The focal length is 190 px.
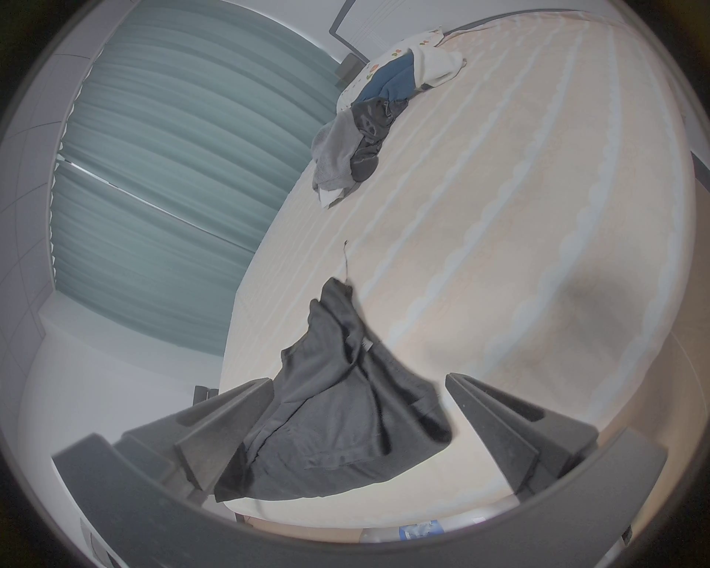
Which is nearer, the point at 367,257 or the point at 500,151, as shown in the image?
the point at 500,151

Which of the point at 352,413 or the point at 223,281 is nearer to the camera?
the point at 352,413

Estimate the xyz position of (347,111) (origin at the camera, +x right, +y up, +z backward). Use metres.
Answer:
(-0.018, 0.386, -0.337)

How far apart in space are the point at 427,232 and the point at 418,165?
130 mm

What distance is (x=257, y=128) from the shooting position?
3.427ft

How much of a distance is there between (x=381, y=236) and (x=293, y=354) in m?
0.217

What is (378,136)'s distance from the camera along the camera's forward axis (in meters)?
0.361

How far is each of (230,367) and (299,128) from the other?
161.0cm

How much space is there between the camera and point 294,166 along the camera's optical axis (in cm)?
131.2

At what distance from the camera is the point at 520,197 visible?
0.125 m

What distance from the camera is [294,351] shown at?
0.923 ft

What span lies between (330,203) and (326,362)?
1.213 feet

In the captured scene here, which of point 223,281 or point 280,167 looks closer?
point 280,167

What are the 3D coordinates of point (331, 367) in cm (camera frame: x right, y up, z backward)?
(-2.6, -9.2, -20.3)

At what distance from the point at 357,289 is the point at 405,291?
0.255ft

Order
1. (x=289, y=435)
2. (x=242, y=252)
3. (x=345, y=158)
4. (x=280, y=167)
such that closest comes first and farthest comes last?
(x=289, y=435), (x=345, y=158), (x=280, y=167), (x=242, y=252)

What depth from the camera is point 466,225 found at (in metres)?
0.161

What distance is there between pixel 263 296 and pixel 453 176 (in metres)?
0.649

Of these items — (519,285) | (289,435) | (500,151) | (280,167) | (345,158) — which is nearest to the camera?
(519,285)

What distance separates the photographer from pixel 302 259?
45.5 cm

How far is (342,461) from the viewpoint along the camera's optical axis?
5.82 inches

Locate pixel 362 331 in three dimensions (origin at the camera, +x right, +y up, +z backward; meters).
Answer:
(0.008, -0.051, -0.207)

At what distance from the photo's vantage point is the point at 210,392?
170.7 cm
